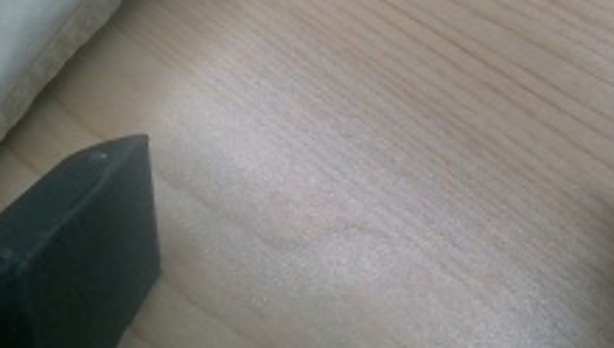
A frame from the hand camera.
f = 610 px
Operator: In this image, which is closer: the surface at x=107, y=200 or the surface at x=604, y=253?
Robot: The surface at x=107, y=200, I think.
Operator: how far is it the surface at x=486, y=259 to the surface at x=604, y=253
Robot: Best guess: 2.0cm.
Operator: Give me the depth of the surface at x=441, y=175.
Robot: Roughly 10.8cm from the viewpoint.
